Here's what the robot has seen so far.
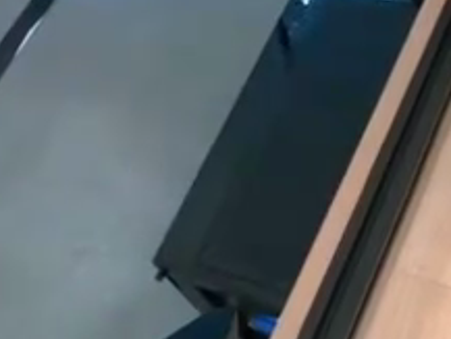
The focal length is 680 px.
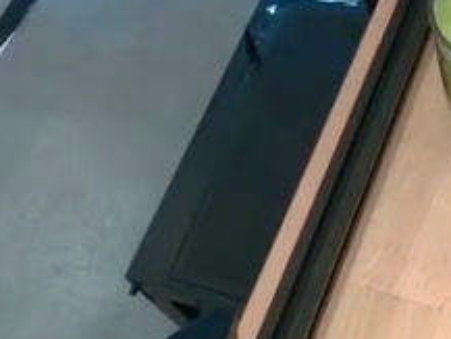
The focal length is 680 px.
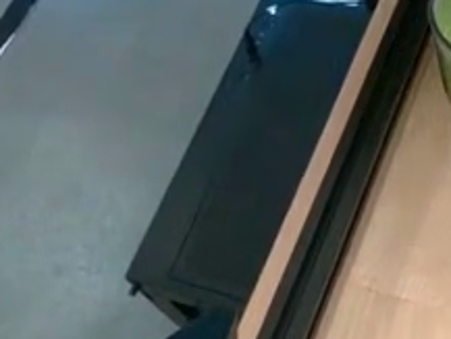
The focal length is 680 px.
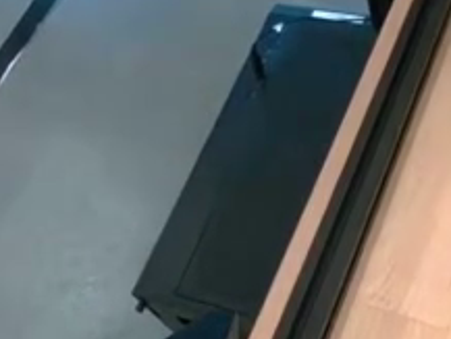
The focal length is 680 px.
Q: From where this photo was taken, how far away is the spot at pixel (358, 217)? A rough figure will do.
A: 33 cm
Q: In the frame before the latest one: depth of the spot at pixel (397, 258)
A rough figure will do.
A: 31 cm
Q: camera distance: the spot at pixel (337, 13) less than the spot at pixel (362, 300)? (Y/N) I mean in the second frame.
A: N
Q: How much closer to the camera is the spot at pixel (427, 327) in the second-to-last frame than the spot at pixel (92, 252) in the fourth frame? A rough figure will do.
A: 117 cm
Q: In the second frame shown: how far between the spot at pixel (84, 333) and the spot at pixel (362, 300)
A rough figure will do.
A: 112 cm
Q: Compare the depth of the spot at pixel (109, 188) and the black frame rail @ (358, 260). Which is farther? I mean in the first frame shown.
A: the spot at pixel (109, 188)
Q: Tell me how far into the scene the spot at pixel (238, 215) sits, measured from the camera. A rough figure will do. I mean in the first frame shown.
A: 76 cm
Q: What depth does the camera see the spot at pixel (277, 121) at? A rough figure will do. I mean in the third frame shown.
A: 79 cm
